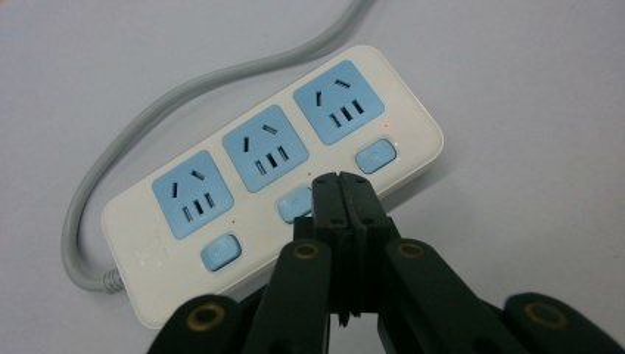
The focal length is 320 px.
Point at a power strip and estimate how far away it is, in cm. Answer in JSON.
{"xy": [196, 224], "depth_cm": 15.3}
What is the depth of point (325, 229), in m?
0.080
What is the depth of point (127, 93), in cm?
21.2
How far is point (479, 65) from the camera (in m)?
0.182
